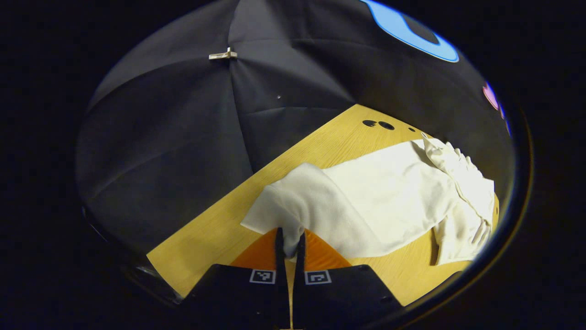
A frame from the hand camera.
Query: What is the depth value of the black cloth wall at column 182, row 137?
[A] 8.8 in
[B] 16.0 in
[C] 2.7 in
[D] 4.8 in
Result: B
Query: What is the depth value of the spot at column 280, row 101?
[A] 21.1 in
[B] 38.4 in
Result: A
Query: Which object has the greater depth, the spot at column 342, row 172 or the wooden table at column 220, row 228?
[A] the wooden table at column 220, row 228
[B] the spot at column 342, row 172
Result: B
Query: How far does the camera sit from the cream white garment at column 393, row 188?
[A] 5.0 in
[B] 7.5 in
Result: B
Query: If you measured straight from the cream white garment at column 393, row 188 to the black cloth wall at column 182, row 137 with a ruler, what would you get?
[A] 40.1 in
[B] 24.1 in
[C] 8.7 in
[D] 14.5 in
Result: B
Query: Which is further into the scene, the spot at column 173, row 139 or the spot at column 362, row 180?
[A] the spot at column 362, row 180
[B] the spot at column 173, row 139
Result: B
